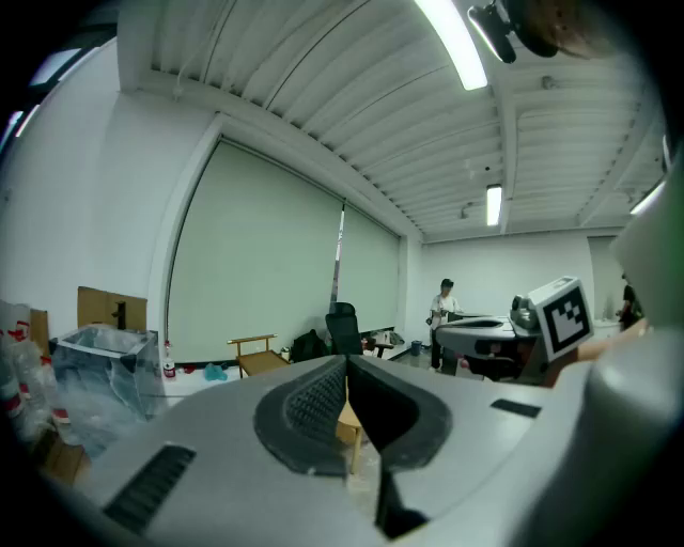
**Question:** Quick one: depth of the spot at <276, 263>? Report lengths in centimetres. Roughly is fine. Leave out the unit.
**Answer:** 160

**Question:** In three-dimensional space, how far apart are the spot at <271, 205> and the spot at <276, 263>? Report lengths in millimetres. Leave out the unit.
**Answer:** 631

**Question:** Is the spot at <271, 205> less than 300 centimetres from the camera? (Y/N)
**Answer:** Y.

